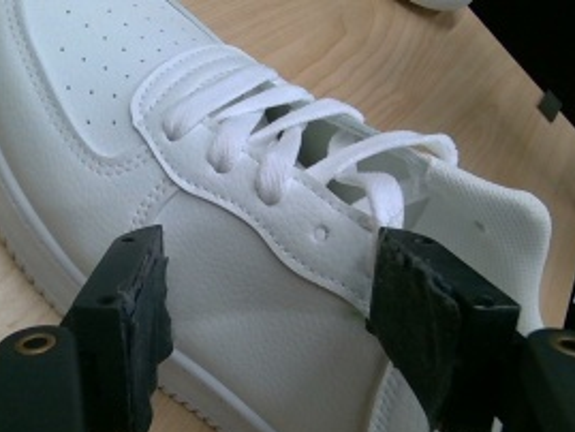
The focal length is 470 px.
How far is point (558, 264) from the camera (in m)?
0.335
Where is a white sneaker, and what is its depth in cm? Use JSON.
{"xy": [122, 140], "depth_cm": 13.1}
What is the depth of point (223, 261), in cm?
12.7
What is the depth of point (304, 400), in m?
0.130
